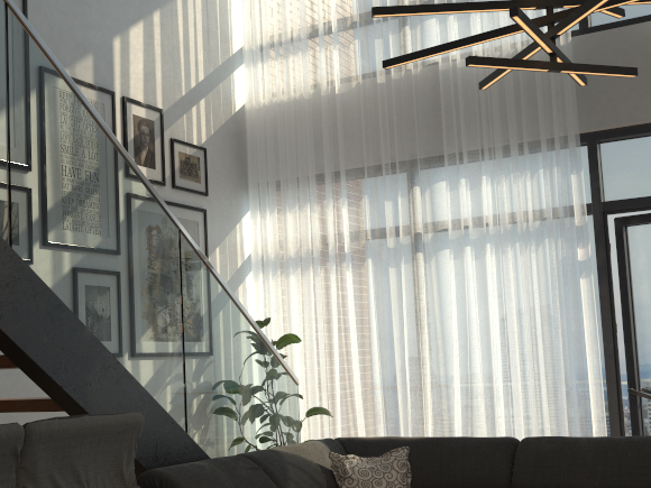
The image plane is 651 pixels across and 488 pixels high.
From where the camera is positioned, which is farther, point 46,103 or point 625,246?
point 625,246

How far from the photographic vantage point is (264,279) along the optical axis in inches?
279

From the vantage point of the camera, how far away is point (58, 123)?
371cm

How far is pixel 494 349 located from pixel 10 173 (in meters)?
3.77

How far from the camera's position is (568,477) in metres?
4.36

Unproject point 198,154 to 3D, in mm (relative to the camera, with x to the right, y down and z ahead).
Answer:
(-860, -607, 6688)

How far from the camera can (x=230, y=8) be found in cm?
731

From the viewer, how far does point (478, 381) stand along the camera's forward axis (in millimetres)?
6400

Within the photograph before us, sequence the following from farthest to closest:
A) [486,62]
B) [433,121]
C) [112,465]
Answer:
1. [433,121]
2. [112,465]
3. [486,62]

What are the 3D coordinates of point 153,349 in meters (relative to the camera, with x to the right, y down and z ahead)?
(-0.72, 0.44, 4.10)

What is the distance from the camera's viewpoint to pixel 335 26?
6.88 meters

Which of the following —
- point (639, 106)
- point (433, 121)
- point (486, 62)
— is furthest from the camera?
point (433, 121)

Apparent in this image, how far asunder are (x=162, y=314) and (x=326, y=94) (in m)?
3.08

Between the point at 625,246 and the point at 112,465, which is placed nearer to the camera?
the point at 112,465

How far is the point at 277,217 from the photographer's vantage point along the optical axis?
7012 mm

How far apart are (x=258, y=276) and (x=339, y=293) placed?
2.11 ft

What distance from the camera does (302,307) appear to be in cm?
687

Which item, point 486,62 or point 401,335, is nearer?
point 486,62

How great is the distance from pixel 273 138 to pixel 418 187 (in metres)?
1.12

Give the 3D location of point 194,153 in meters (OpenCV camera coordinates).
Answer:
(-0.88, -0.61, 6.65)

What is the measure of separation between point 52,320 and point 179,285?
89 cm

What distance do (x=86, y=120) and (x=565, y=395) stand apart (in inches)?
138

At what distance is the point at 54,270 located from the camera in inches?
142
